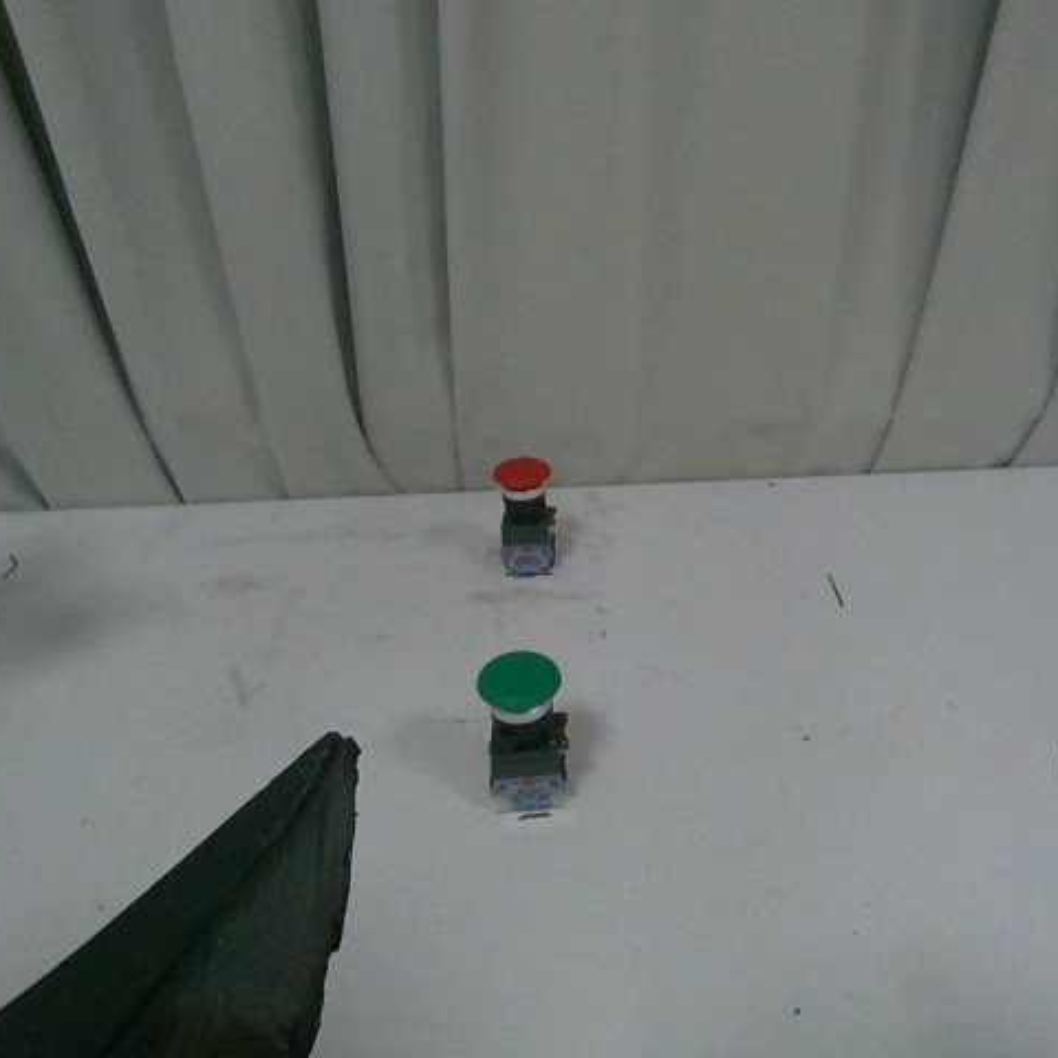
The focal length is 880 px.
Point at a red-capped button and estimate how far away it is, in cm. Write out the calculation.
Position in the image: (525, 472)
Opposite edges: (494, 473), (549, 473)
Size in pixels = 549 - 494 = 55 px
Actual size ~ 3.6 cm
Distance from the camera = focal length * actual size / size in pixels = 880 * 3.6 / 55 = 57.6 cm
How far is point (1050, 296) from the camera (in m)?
0.624
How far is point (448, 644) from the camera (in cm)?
54.2
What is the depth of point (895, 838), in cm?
40.6
